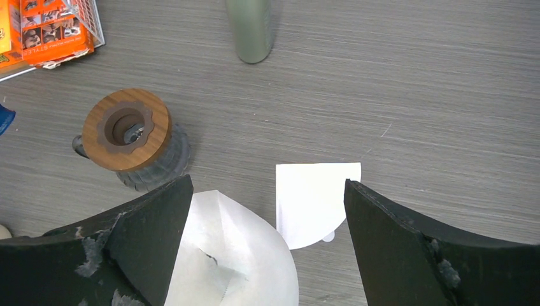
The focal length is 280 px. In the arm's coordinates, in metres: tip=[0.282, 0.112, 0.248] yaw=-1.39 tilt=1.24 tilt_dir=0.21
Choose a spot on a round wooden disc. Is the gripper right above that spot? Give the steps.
Round wooden disc: at (117, 162)
Where the gripper would land: (282, 228)
Gap right in the picture ≈ -0.174 m
Gap up in the picture ≈ 0.057 m
Picture right, in the arm's axes = (cos(yaw), sin(yaw)) = (cos(-1.39), sin(-1.39)) = (0.180, -0.984)
Picture up, in the arm's axes = (-sin(yaw), cos(yaw)) = (0.984, 0.180)
Move = gap right × picture right + gap up × picture up = -0.174 × (0.180, -0.984) + 0.057 × (0.984, 0.180) = (0.025, 0.181) m
Goal = tip + move = (0.282, 0.112) + (0.025, 0.181) = (0.307, 0.293) m
Distance to move = √(0.025² + 0.181²) = 0.183 m
Lined up (within 0.02 m)? 0.183 ≥ 0.02, so no
